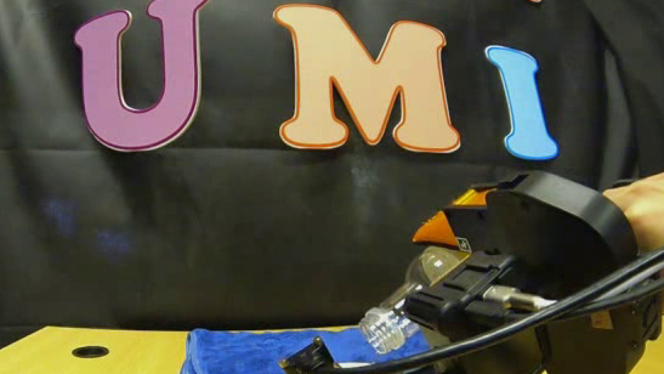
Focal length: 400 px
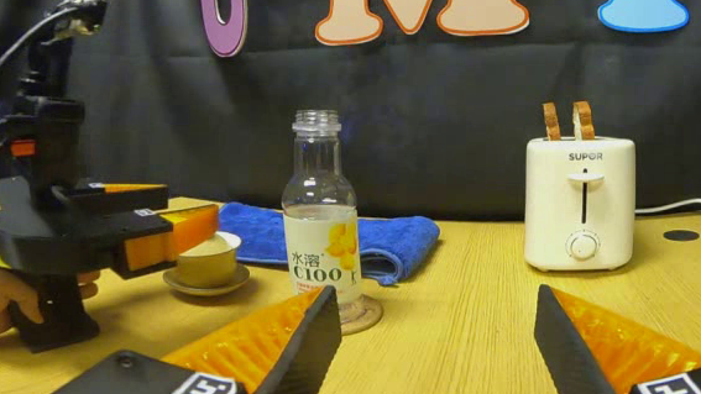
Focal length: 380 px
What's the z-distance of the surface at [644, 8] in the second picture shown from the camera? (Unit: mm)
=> 372 millimeters
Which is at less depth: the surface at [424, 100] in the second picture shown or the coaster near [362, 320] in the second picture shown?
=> the coaster near [362, 320] in the second picture shown
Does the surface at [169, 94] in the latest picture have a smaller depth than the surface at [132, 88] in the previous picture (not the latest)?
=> no
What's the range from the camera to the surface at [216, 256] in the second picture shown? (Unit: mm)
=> 371 millimeters
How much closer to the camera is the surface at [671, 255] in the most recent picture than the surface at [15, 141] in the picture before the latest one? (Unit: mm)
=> 134 millimeters
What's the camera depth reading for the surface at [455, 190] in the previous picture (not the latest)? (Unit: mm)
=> 674 millimeters
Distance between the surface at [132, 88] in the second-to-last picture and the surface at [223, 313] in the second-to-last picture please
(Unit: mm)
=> 438 millimeters
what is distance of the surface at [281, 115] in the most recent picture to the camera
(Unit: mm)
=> 684 millimeters
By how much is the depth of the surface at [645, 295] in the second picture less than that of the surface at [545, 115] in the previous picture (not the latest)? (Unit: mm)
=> 455 millimeters
